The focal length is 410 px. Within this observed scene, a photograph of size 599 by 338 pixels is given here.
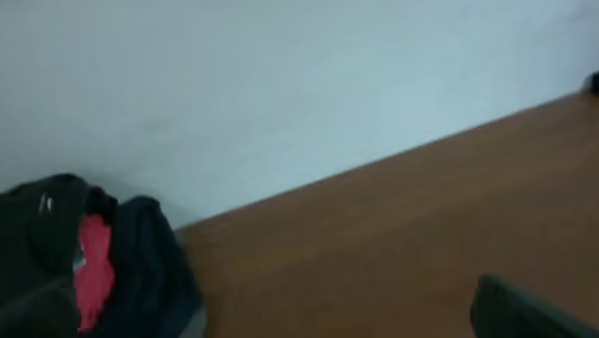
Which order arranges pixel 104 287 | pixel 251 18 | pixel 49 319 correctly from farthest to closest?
1. pixel 251 18
2. pixel 104 287
3. pixel 49 319

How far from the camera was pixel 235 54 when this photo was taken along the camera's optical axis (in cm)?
50.4

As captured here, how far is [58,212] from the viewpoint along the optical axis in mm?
427

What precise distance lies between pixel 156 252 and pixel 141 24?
266 mm

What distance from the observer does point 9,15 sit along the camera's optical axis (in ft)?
1.355

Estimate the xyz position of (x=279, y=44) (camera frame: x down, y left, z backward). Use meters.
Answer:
(-0.160, 0.026, -0.515)

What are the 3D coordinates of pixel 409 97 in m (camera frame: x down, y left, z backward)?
(-0.108, -0.164, -0.615)

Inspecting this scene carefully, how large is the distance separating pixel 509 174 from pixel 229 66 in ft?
1.330

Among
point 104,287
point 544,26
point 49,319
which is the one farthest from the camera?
point 544,26

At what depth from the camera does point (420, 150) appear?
0.652m

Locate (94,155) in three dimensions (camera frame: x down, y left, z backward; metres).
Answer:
(-0.017, 0.269, -0.517)

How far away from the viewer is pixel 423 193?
571 mm

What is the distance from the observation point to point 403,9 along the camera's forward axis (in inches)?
21.31

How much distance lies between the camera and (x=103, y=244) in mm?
448

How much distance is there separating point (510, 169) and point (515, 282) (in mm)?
197

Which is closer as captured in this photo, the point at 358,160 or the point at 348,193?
the point at 348,193

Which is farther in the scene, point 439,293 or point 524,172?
point 524,172

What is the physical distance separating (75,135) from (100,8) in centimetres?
16.3

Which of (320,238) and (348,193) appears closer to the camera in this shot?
(320,238)

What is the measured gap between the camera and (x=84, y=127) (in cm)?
49.5

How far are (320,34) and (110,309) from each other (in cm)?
40.3

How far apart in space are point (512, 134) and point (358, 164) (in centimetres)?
24.2

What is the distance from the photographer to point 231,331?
1.469 ft
